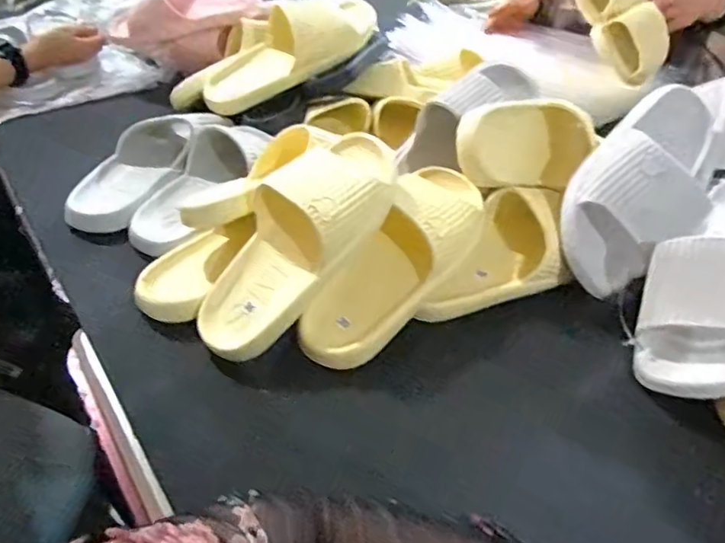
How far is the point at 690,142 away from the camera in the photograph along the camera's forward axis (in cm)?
65.1

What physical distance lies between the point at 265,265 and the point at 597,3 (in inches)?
27.57

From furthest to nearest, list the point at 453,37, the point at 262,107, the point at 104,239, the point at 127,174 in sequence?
the point at 453,37 → the point at 262,107 → the point at 127,174 → the point at 104,239

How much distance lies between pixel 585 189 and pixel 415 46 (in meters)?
0.584

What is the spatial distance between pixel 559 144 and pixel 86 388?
1.836 ft

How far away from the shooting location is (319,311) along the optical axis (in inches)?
19.89

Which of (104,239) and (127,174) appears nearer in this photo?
(104,239)

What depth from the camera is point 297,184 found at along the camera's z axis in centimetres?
53.3

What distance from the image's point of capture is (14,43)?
873 millimetres

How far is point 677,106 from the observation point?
0.648 meters

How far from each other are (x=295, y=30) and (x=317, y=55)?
4.3 cm

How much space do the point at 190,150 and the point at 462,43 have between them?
593 mm

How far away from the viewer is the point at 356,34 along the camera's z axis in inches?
30.65

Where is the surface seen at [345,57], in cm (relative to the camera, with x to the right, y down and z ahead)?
(-2.5, -29.0, 78.0)

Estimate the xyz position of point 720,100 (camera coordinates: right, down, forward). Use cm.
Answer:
(41.7, -20.1, 72.3)

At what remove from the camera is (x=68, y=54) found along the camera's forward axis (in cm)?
90.3

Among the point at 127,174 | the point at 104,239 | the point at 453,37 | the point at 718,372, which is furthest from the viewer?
the point at 453,37

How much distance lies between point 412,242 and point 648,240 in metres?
0.219

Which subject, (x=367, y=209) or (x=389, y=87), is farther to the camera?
(x=389, y=87)

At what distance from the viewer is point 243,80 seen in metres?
0.779

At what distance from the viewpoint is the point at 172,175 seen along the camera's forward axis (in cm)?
67.7

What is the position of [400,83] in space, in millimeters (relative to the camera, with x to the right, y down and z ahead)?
(52, -269, 829)

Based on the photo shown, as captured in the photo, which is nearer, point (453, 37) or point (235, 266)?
point (235, 266)
